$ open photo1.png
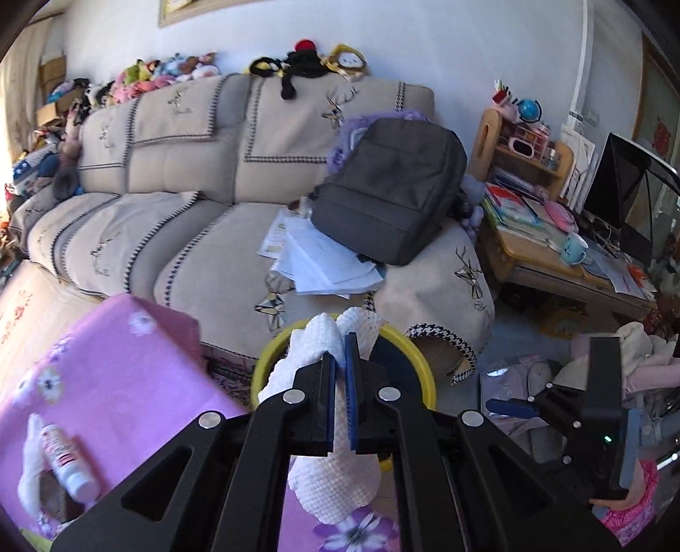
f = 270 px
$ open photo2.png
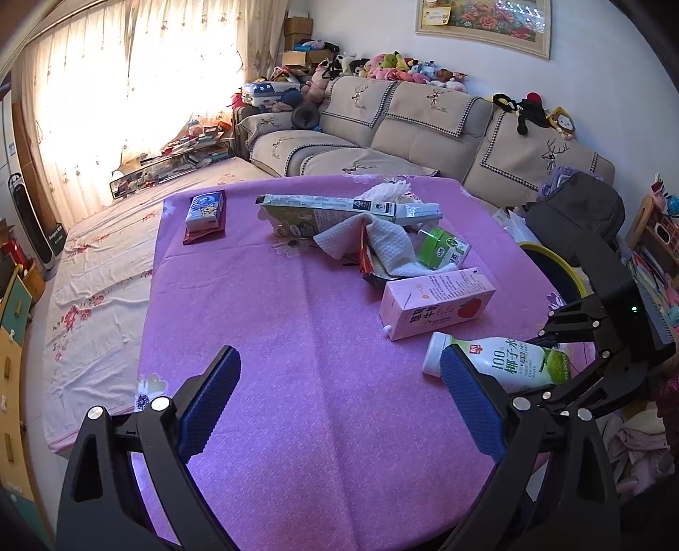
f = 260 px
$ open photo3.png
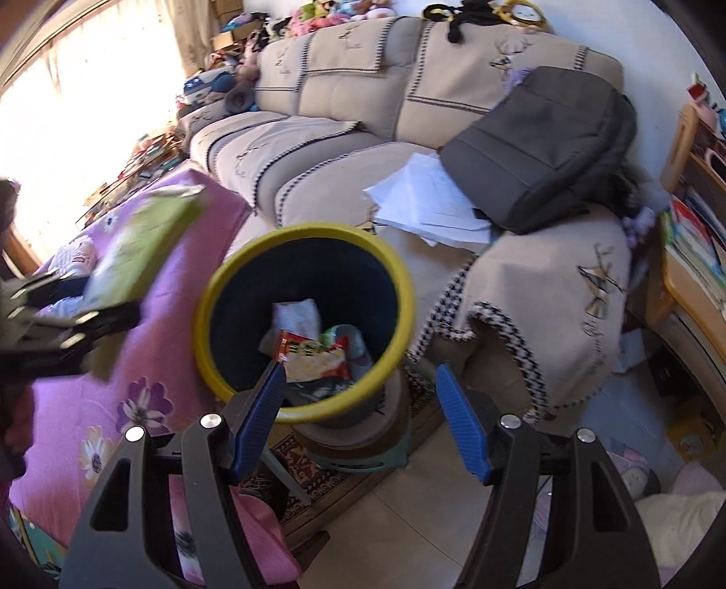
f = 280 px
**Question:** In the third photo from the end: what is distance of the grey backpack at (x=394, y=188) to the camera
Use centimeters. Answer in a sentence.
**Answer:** I'd say 64.2 centimeters.

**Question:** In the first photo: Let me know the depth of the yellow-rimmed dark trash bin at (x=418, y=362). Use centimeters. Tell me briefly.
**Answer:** Somewhere near 34.3 centimeters.

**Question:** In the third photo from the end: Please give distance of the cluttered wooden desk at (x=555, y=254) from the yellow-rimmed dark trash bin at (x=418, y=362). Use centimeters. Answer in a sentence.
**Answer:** It's about 70.6 centimeters.

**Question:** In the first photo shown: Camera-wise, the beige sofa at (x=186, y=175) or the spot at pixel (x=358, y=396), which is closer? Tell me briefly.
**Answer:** The spot at pixel (x=358, y=396), by the look of it.

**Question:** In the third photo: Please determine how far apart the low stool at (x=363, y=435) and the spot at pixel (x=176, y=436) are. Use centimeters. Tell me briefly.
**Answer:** About 40.4 centimeters.

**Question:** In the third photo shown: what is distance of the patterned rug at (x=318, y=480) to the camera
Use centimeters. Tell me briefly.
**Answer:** Around 70.0 centimeters.

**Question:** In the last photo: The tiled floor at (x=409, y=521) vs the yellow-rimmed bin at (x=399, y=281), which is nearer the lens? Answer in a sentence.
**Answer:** The yellow-rimmed bin is closer.

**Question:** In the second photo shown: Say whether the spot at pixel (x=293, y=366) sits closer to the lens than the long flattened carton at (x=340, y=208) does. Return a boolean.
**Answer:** True

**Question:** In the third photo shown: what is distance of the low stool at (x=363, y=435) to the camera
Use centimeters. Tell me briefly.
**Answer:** Around 42.1 centimeters.

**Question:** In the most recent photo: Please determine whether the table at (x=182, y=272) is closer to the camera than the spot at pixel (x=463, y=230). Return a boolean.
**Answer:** True

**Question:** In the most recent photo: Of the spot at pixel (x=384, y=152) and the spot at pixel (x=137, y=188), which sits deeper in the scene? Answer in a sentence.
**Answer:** I'd go with the spot at pixel (x=137, y=188).

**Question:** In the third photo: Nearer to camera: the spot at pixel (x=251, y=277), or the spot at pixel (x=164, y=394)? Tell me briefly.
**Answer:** Going with the spot at pixel (x=164, y=394).

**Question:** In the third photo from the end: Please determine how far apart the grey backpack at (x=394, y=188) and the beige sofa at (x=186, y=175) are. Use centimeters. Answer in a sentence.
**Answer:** I'd say 93.3 centimeters.

